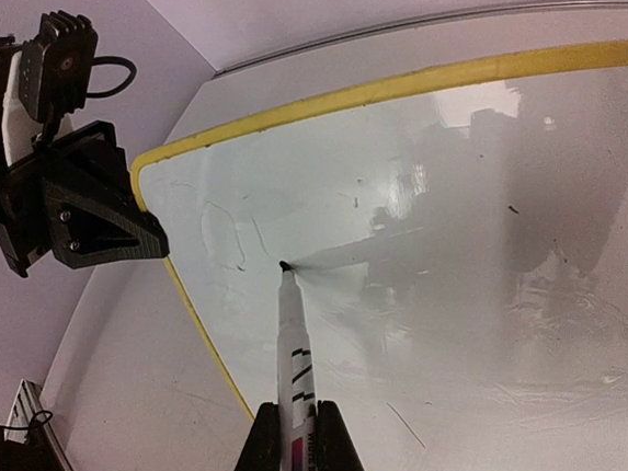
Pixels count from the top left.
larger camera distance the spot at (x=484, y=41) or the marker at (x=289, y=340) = spot at (x=484, y=41)
